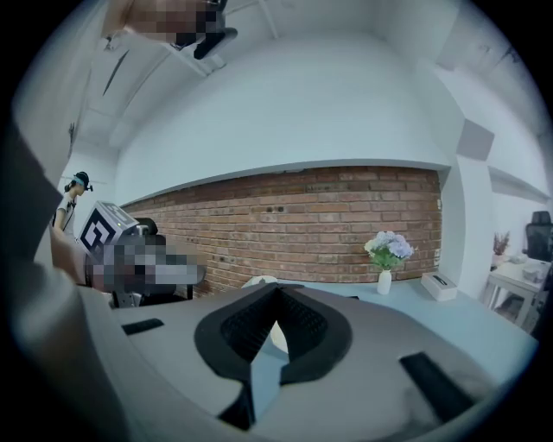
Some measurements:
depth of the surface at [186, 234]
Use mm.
1035mm
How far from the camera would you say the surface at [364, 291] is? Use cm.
54.8cm
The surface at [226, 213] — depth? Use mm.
897mm
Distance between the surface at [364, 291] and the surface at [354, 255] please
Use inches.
7.8in
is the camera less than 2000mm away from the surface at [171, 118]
yes
